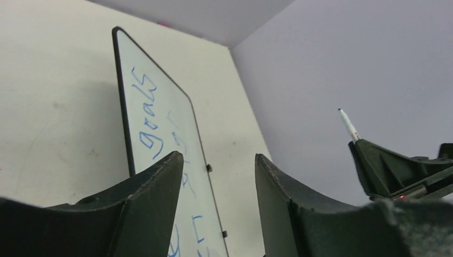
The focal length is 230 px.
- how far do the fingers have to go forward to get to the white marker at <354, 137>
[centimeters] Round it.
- 12 centimeters
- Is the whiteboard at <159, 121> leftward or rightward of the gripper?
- left
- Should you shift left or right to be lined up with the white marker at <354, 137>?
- right
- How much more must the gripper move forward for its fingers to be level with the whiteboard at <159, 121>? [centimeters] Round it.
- 16 centimeters
